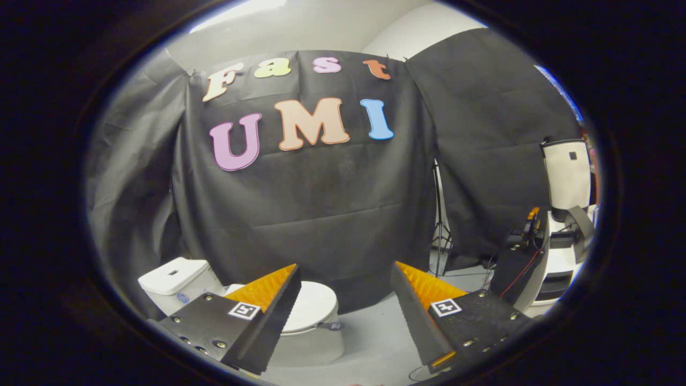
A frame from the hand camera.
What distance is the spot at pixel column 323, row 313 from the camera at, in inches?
The spot at pixel column 323, row 313 sits about 15.3 inches away.

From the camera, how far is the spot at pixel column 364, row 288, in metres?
Approximately 0.885 metres.

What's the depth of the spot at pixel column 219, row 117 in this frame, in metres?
Maybe 0.685 metres.

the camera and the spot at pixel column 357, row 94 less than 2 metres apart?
Yes.

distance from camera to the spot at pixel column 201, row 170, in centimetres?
Looks like 68.7 centimetres.

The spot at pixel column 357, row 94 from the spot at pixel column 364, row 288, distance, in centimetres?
Roughly 135.0 centimetres.

